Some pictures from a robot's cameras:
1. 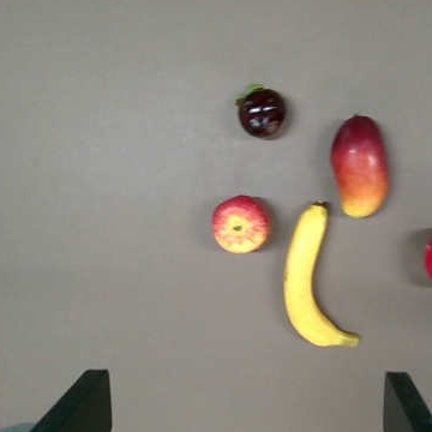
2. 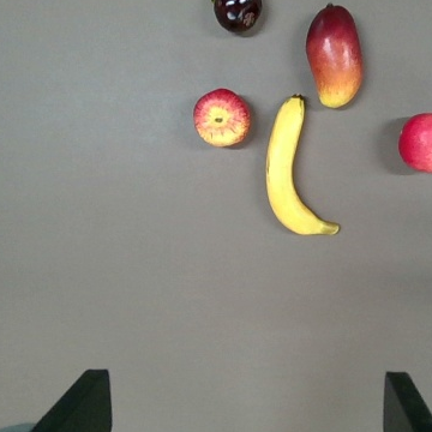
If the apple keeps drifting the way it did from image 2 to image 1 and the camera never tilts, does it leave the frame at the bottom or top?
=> bottom
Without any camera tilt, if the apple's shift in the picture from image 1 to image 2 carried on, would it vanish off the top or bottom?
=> top
